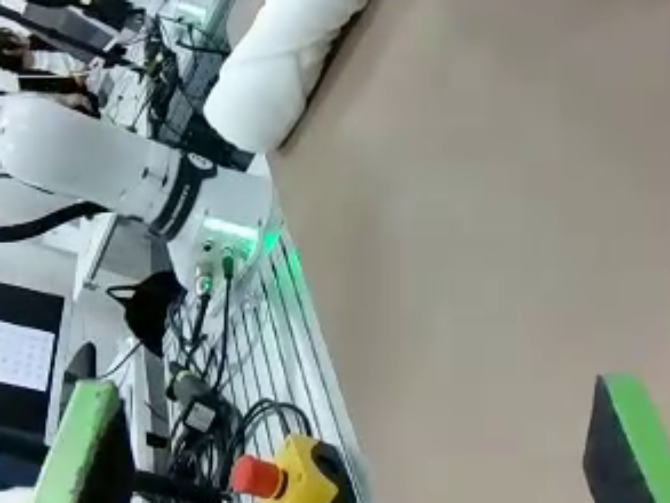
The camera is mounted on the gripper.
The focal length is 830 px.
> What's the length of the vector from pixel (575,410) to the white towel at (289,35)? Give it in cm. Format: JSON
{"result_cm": 47.8}
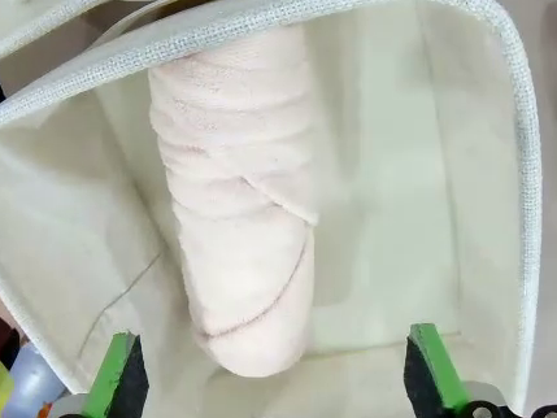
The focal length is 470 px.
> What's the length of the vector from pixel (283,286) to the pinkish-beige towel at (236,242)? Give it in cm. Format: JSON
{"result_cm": 4.0}
